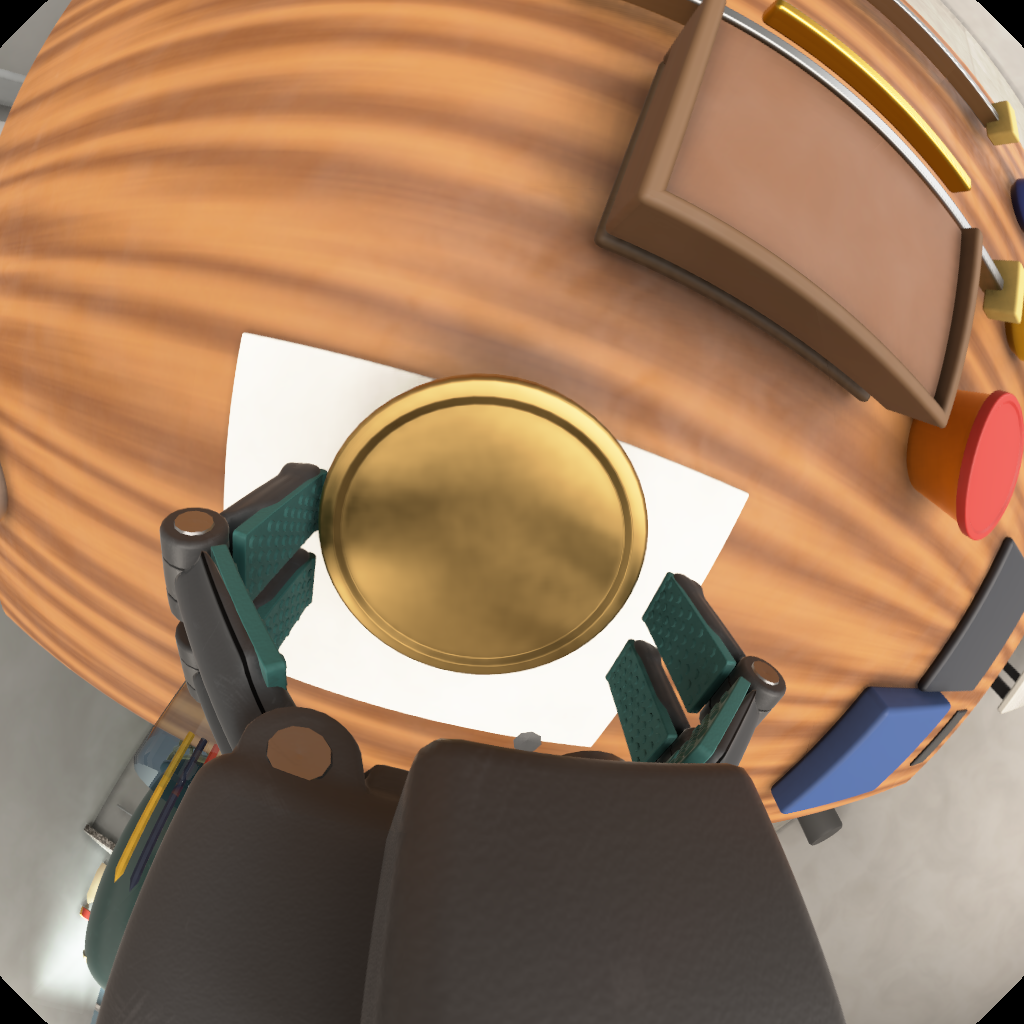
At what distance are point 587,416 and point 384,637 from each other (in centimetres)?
9.0

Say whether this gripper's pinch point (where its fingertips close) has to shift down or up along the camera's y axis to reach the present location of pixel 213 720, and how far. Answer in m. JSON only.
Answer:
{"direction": "down", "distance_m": 0.020}

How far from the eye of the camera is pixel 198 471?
192mm

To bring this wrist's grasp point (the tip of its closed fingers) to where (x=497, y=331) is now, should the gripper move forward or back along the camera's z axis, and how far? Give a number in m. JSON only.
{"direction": "forward", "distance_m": 0.040}

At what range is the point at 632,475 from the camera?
10.5cm

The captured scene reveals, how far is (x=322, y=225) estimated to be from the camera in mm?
148

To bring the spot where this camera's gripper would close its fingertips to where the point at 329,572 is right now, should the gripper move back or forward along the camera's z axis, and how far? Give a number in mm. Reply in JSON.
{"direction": "back", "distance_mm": 19}

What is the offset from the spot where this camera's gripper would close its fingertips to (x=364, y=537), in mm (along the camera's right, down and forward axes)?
(-32, -18, -21)

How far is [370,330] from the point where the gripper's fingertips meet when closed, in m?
0.127

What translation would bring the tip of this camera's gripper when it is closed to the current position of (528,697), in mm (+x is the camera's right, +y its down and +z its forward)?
(20, 97, 123)

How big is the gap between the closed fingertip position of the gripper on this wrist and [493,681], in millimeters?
142

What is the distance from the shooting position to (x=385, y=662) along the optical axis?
0.242 meters

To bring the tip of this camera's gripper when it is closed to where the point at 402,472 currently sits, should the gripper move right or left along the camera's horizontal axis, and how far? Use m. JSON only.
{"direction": "left", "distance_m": 0.019}

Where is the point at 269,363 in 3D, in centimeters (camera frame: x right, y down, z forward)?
(-11.8, -7.2, 17.0)

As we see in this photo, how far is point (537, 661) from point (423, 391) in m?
0.089

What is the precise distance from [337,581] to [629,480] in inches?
3.47

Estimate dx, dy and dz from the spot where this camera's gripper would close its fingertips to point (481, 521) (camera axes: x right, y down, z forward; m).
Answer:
(0.001, -0.023, -0.022)

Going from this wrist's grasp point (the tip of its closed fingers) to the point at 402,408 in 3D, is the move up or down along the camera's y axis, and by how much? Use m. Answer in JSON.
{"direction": "up", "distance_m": 0.051}

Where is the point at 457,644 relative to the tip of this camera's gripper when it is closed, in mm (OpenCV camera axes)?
(-8, 17, -6)

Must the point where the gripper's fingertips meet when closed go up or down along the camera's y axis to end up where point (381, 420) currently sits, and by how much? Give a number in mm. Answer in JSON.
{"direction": "up", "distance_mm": 48}
